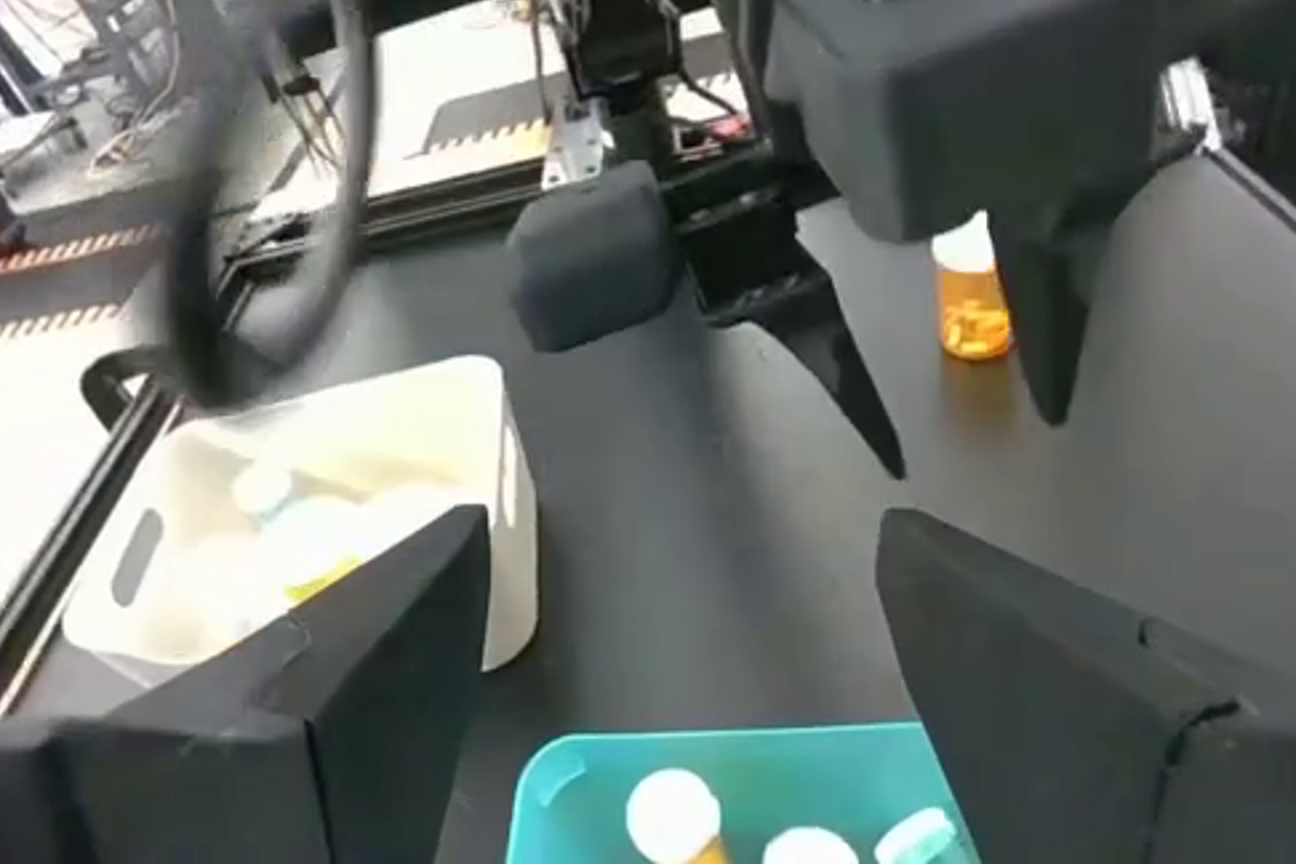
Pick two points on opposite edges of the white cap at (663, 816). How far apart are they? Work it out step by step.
Physical size ≈ 2.9 cm
Edges: (628, 816), (718, 816)
Size in pixels = 718 - 628 = 90 px
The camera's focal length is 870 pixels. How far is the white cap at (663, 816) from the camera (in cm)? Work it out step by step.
Depth = focal length × physical size / size in pixels = 870 × 2.9 / 90 = 28.0 cm
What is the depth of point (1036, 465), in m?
0.412
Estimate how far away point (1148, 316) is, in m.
0.466
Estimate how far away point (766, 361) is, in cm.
51.4
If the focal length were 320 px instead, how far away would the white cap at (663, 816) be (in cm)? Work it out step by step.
Depth = focal length × physical size / size in pixels = 320 × 2.9 / 90 = 10.3 cm
